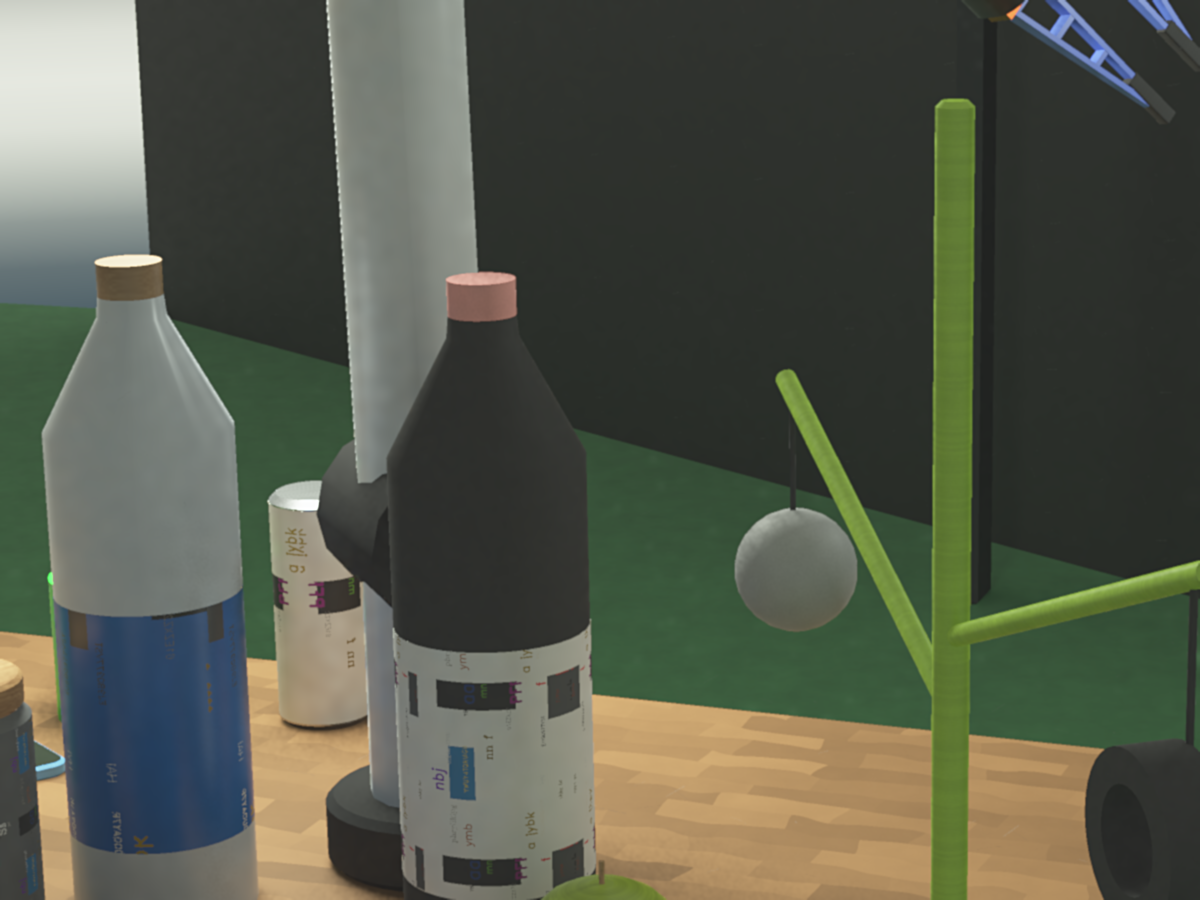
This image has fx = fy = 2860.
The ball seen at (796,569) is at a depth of 1.10 metres.
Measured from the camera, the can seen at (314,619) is 1.59 metres away.
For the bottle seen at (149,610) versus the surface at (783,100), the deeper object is the surface at (783,100).
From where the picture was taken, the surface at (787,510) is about 1.12 metres away.
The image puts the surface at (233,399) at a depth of 5.63 metres.
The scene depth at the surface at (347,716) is 1.61 metres.
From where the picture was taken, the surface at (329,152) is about 5.83 metres away.
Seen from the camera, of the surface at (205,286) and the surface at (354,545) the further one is the surface at (205,286).
